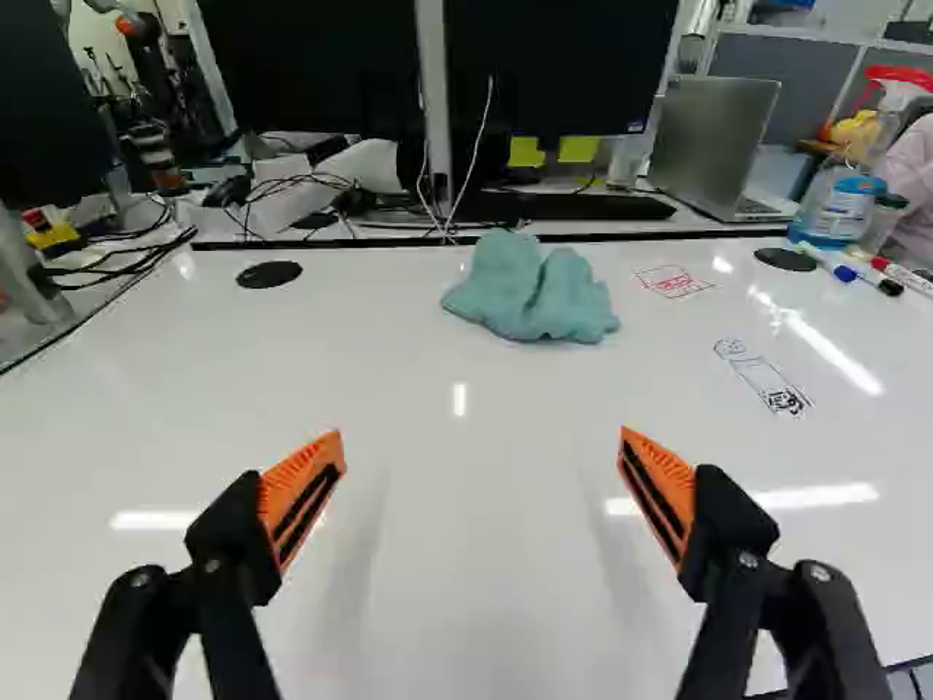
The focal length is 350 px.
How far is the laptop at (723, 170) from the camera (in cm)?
63.1
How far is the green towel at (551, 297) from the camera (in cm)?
46.0
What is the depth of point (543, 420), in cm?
30.8
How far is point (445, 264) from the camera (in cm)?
55.1
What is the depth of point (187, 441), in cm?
27.7
